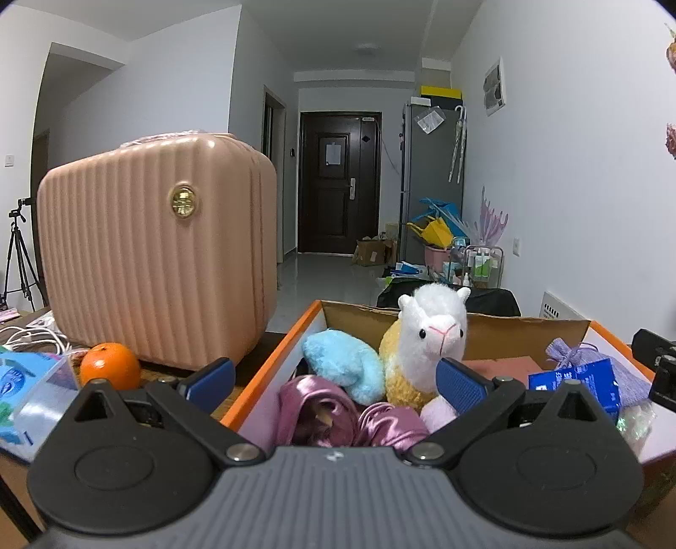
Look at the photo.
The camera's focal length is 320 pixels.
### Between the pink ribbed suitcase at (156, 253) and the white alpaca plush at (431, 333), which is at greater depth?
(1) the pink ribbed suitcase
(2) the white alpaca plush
1

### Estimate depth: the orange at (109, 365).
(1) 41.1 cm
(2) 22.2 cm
2

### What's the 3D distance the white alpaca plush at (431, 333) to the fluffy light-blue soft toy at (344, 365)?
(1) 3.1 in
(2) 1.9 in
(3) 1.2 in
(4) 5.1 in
1

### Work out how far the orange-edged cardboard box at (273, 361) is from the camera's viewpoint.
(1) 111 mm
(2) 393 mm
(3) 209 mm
3

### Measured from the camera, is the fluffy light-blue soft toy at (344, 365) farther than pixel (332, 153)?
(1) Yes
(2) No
2

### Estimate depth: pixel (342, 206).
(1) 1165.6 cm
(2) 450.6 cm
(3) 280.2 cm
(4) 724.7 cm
2

